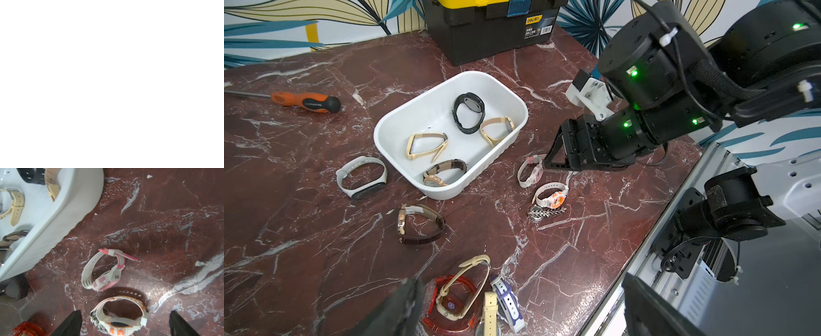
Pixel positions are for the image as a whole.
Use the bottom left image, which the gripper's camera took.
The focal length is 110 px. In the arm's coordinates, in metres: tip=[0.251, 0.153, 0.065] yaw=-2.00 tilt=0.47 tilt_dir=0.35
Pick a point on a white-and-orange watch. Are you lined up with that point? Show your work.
White-and-orange watch: at (119, 320)
Going straight down, the gripper lands at: (138, 287)
Error right in the image ~ -0.019 m
Error up in the image ~ -0.037 m
Image right, in the arm's axes = (cos(yaw), sin(yaw)) = (cos(-2.00), sin(-2.00)) = (-0.416, -0.909)
Image up, in the arm's axes = (-sin(yaw), cos(yaw)) = (0.909, -0.416)
Move = error right * image right + error up * image up = -0.019 * (-0.416, -0.909) + (-0.037) * (0.909, -0.416) = (-0.026, 0.033) m
Goal = tip + move = (0.251, 0.153) + (-0.026, 0.033) = (0.225, 0.186) m
Distance to move = sqrt((-0.026)**2 + 0.033**2) = 0.042 m
Lined up (within 0.02 m)? 0.042 >= 0.02, so no
